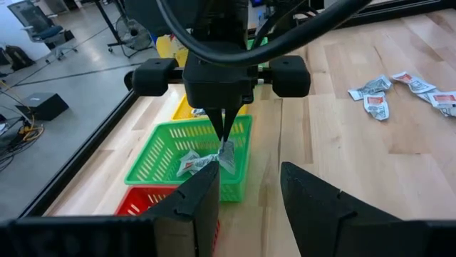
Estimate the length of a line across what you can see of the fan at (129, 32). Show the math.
True size ≈ 62.0 cm
Endpoints: (116, 22), (148, 47)
Apparent size = √((148 − 116)² + (47 − 22)²) = 41 px
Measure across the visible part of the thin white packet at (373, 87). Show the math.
True size ≈ 6.5 cm
Endpoints: (352, 97), (389, 80)
Apparent size = √((389 − 352)² + (97 − 80)²) = 41 px
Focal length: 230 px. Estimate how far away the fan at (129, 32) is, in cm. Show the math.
Distance = focal length × true size / apparent size = 230 × 62.0 / 41 = 347.8 cm
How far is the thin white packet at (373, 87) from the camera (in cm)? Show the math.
Distance = focal length × true size / apparent size = 230 × 6.5 / 41 = 36.5 cm
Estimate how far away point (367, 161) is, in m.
0.283
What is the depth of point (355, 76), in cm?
42.1
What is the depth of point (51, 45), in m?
4.499
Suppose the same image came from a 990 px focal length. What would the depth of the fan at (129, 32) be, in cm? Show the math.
Distance = focal length × true size / apparent size = 990 × 62.0 / 41 = 1497.1 cm
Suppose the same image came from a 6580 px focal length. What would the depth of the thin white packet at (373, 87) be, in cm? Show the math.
Distance = focal length × true size / apparent size = 6580 × 6.5 / 41 = 1043.2 cm
